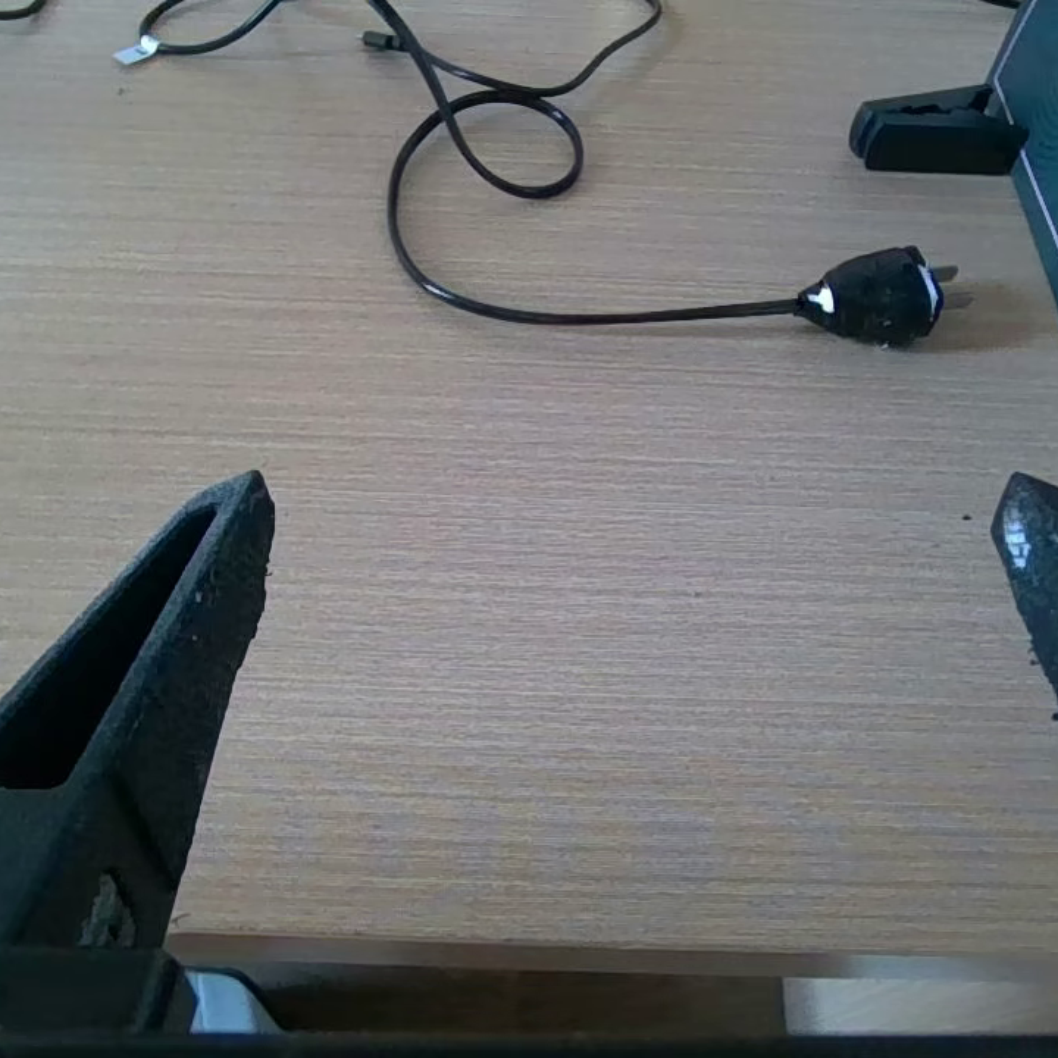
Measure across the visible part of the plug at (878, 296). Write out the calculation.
Real span: about 3.6 cm
Opposite edges: (860, 256), (901, 346)
Span in pixels = sqrt((901 - 860)^2 + (346 - 256)^2) = 99 px
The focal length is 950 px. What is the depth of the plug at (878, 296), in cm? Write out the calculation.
Distance from the camera = focal length * real span / span in pixels = 950 * 3.6 / 99 = 34.5 cm
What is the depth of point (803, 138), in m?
0.41
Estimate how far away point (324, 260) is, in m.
0.36
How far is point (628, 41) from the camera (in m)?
0.43
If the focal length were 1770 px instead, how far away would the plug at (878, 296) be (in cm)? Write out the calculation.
Distance from the camera = focal length * real span / span in pixels = 1770 * 3.6 / 99 = 64.4 cm
